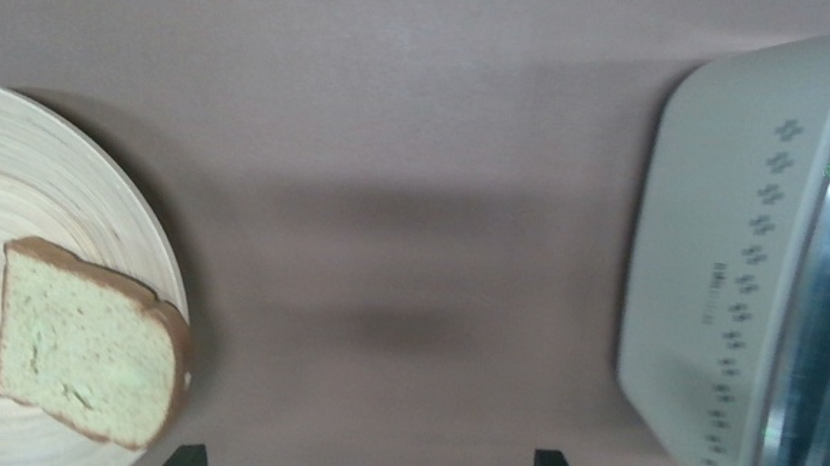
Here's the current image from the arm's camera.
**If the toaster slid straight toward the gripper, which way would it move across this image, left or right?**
Left.

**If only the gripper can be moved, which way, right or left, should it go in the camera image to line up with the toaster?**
Right.

